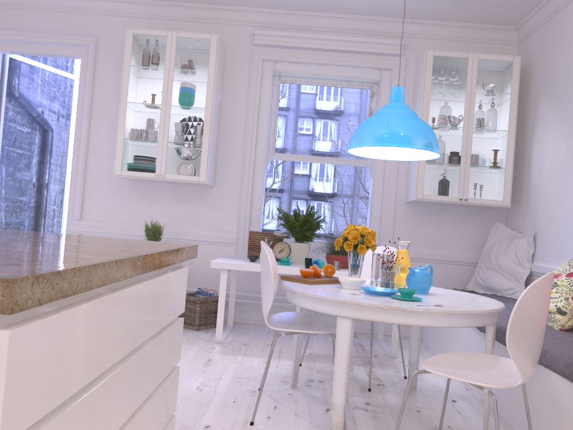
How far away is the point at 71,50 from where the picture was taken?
199 inches

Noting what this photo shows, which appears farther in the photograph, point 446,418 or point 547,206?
point 547,206

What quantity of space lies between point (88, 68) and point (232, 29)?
141 centimetres

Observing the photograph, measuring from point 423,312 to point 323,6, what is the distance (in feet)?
11.3

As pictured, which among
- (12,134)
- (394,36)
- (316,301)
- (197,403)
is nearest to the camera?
(316,301)

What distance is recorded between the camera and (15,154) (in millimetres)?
5436

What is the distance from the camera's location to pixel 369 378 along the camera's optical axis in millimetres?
3089

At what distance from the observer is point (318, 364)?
142 inches

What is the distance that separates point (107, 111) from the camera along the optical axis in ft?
16.3

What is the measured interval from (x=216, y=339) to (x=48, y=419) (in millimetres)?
3204

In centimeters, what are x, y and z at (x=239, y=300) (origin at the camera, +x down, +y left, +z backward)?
(79, 43, -485)

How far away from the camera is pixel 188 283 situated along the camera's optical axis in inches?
194

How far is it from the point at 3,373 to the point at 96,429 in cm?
39

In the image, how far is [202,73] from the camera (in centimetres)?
457

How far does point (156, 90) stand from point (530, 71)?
10.8ft

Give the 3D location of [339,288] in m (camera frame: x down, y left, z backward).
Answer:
(0.38, -0.28, -2.71)

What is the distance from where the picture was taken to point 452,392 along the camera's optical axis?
318cm

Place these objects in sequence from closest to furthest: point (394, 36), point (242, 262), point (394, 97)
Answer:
point (394, 97) → point (242, 262) → point (394, 36)

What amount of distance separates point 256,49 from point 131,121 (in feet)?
4.44

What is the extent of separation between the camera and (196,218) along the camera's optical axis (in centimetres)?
494

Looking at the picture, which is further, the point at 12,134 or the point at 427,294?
the point at 12,134

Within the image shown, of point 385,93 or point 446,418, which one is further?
point 385,93

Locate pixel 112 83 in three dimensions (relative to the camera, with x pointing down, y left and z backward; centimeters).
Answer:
(-125, 165, -499)
